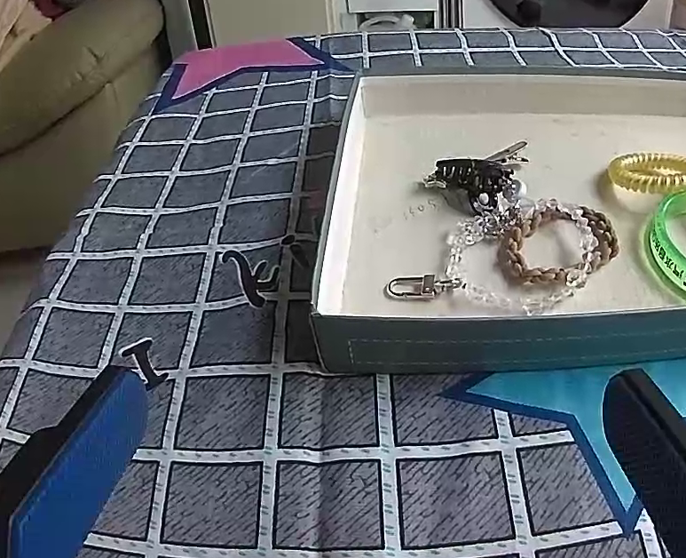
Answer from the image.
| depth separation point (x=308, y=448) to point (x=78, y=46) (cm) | 58.9 |
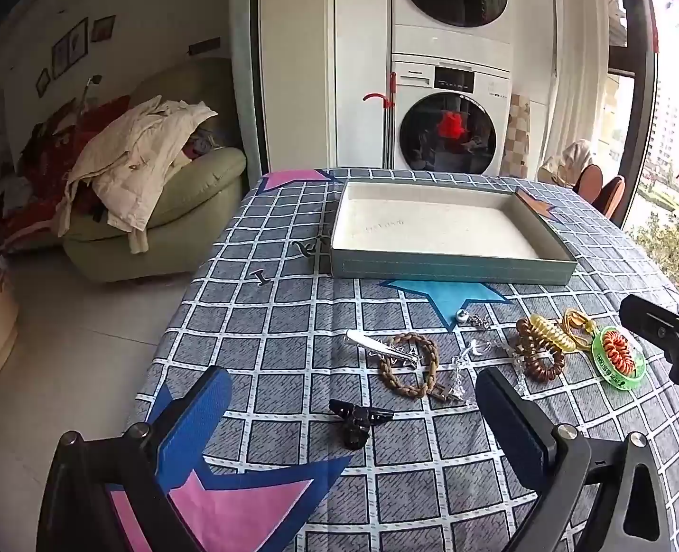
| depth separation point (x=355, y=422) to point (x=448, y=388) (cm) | 3.0 |
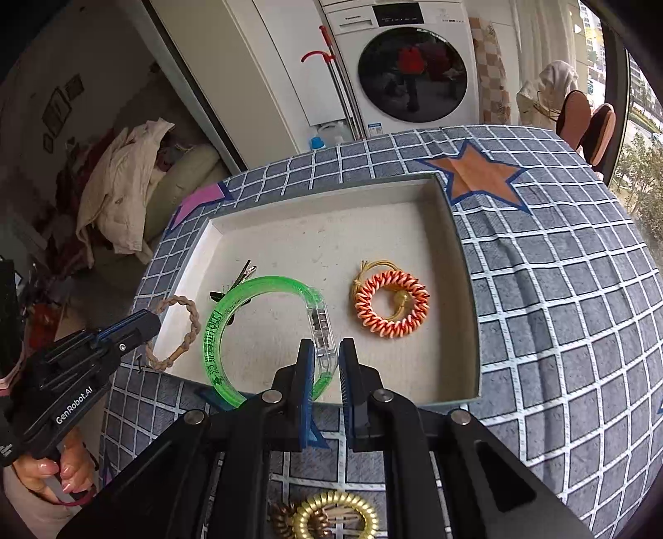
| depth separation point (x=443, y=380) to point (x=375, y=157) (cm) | 17.3 |
